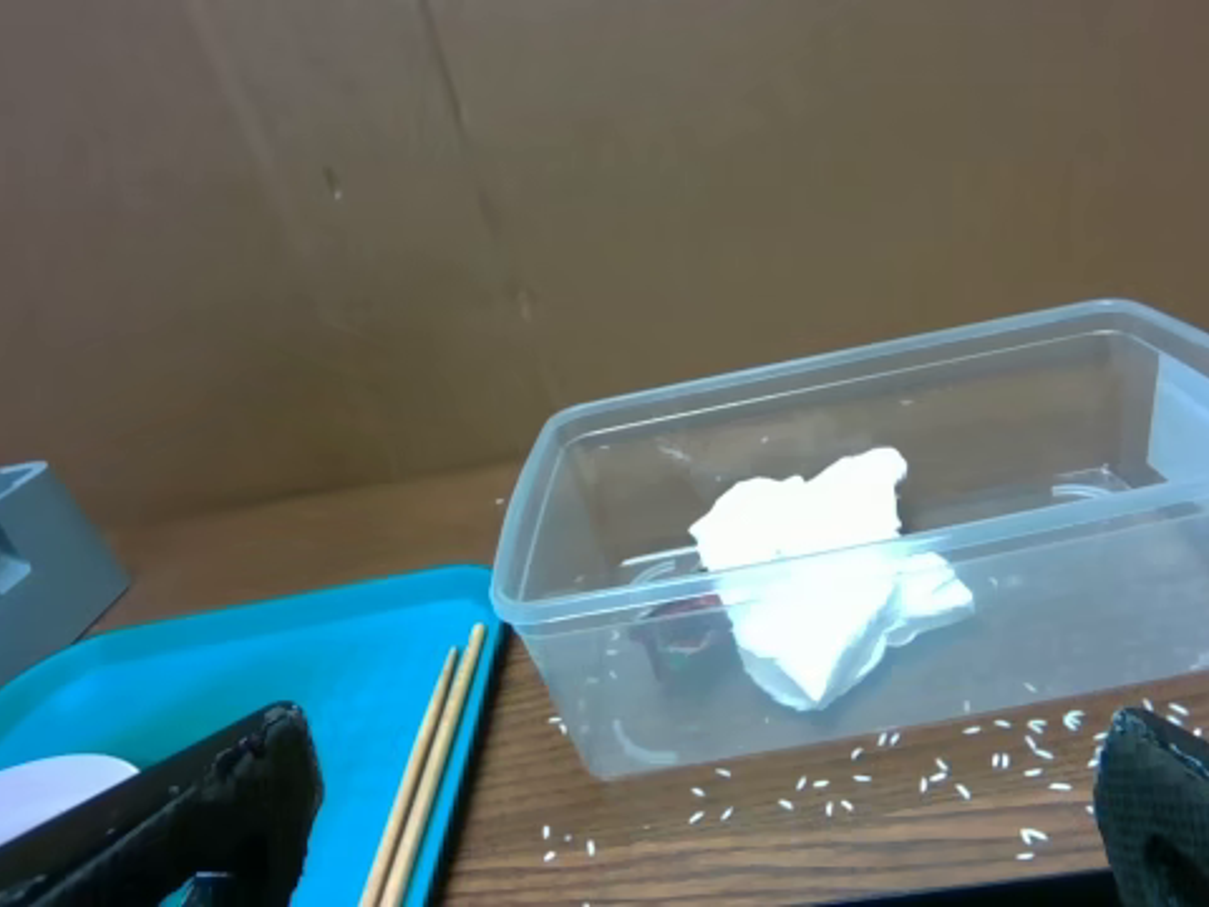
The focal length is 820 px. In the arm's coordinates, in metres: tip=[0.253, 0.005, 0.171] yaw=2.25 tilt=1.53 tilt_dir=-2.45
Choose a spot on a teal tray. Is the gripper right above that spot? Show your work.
Teal tray: at (338, 651)
Going straight down, the gripper lands: below the picture
Error right in the picture ≈ -0.250 m
Error up in the picture ≈ 0.286 m
Picture right, in the arm's axes = (cos(yaw), sin(yaw)) = (cos(2.25), sin(2.25)) = (-0.628, 0.778)
Picture up, in the arm's axes = (-sin(yaw), cos(yaw)) = (-0.778, -0.628)
Move = error right × picture right + error up × picture up = -0.250 × (-0.628, 0.778) + 0.286 × (-0.778, -0.628) = (-0.066, -0.374) m
Goal = tip + move = (0.253, 0.005) + (-0.066, -0.374) = (0.187, -0.369) m
Length of the move = √((-0.066)² + (-0.374)²) = 0.380 m
Lined up (within 0.02 m)? 0.380 ≥ 0.02, so no
